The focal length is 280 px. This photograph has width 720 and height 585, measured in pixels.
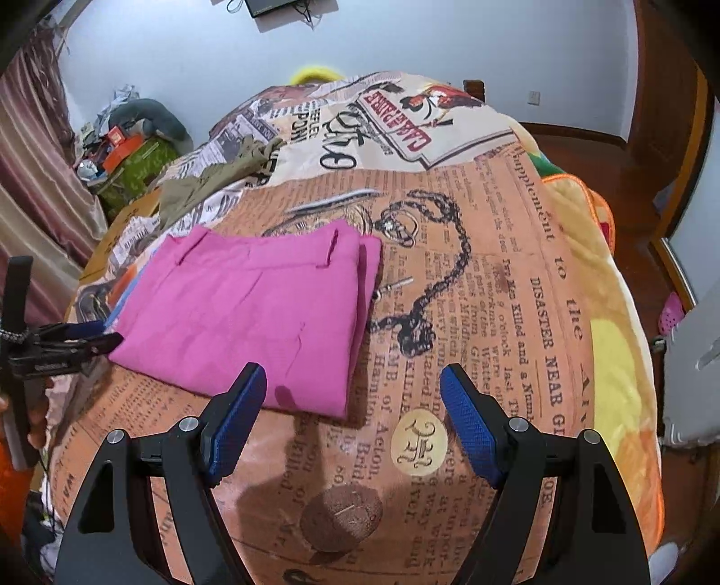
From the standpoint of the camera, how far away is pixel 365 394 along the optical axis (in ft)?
0.506

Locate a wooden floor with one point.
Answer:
(629, 188)

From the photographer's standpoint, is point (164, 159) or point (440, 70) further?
point (164, 159)

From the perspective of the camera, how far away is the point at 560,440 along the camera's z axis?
61 mm

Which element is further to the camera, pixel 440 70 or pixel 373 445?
pixel 440 70

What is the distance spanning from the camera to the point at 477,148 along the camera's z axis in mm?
300

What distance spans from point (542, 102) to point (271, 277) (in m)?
1.892

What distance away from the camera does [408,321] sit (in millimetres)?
185

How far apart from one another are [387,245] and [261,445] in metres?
0.186

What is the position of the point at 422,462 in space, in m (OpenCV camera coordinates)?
(0.036, 0.085, 0.122)

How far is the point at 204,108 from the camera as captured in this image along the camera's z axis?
119.8 centimetres

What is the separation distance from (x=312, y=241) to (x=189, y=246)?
0.138 meters

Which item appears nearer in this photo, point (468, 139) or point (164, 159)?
point (468, 139)

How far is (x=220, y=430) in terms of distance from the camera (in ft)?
0.226

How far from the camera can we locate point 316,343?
0.153 metres

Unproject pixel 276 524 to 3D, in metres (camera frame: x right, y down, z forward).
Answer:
(-0.037, 0.109, 0.098)

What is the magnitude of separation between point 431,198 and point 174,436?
29.9 centimetres

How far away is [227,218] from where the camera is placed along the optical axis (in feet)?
1.168
